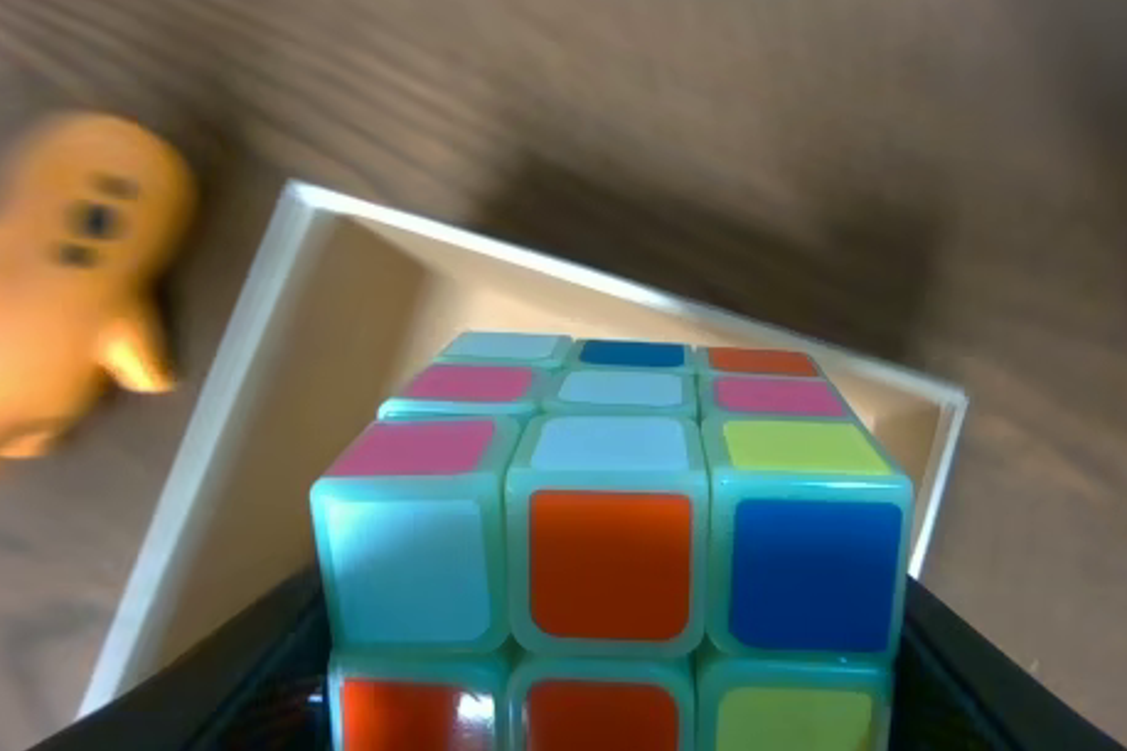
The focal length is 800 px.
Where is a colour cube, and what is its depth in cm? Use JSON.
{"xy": [404, 498], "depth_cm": 7.3}
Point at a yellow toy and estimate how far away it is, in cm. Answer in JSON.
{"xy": [28, 318], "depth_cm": 27.9}
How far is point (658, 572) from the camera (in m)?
0.073
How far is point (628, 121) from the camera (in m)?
0.319
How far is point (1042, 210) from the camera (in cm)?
29.1
